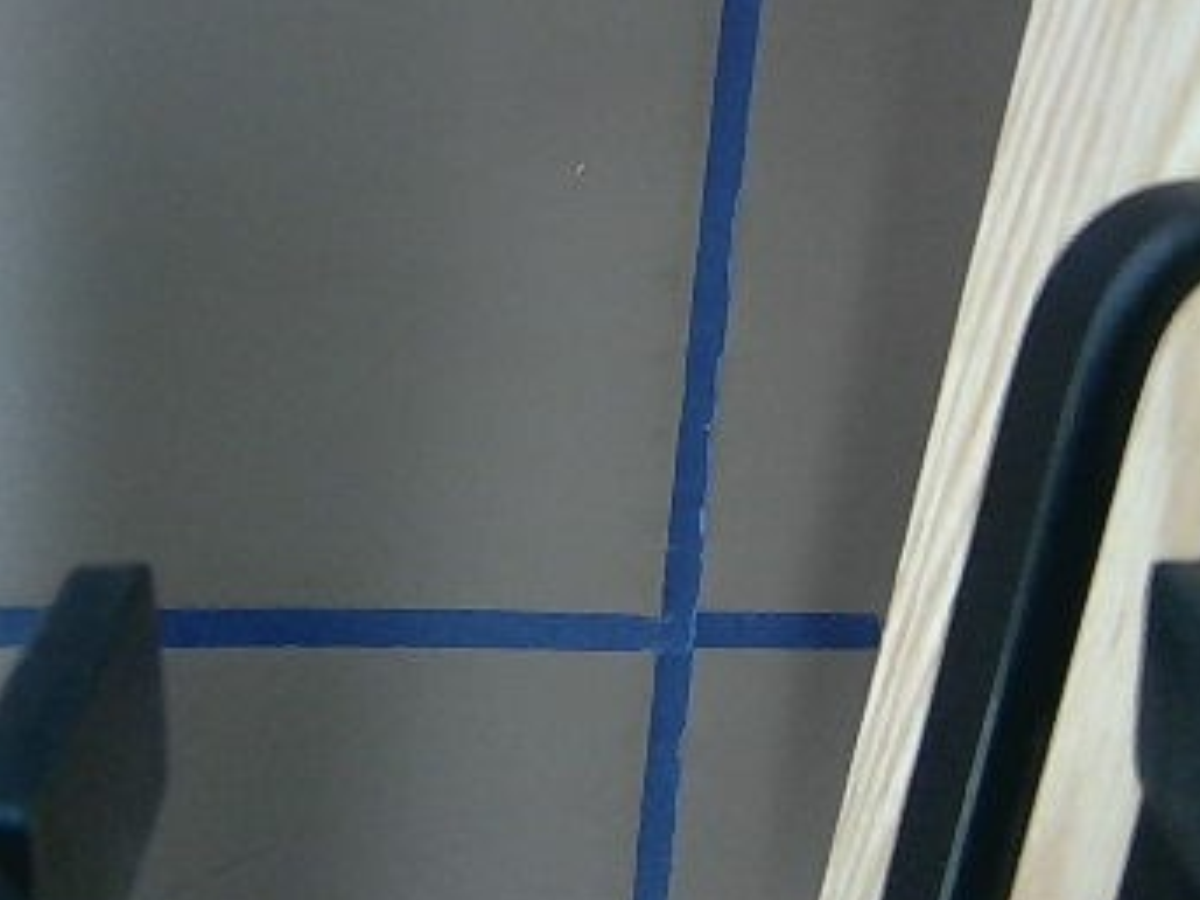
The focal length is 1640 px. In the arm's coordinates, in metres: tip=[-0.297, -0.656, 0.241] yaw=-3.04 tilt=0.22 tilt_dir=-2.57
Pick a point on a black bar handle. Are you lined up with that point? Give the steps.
Black bar handle: pixel (1061, 534)
Going straight down, the gripper lands at: (406, 271)
Offset right in the image ≈ 0.031 m
Offset up in the image ≈ 0.012 m (as if seen from straight overhead; perspective puts the point's pixel below the landing spot)
Image right, in the arm's axes = (cos(yaw), sin(yaw)) = (cos(-3.04), sin(-3.04)) = (-0.995, -0.101)
Image up, in the arm's axes = (-sin(yaw), cos(yaw)) = (0.101, -0.995)
Move = offset right · image right + offset up · image up = 0.031 · (-0.995, -0.101) + 0.012 · (0.101, -0.995) = (-0.030, -0.015) m
New position = tip + move = (-0.297, -0.656) + (-0.030, -0.015) = (-0.327, -0.671) m
Distance to move = √((-0.030)² + (-0.015)²) = 0.034 m
Lined up (within 0.02 m)? 0.034 ≥ 0.02, so no
